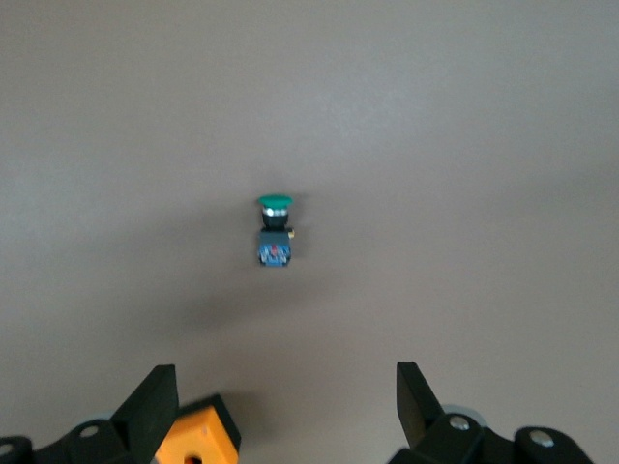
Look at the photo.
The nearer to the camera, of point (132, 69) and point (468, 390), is point (132, 69).
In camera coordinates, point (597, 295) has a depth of 47 cm.
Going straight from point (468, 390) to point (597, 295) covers 20 cm.
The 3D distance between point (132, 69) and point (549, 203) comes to 50 cm.
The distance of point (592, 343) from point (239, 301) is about 46 cm.
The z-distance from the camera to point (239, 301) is 46 cm.
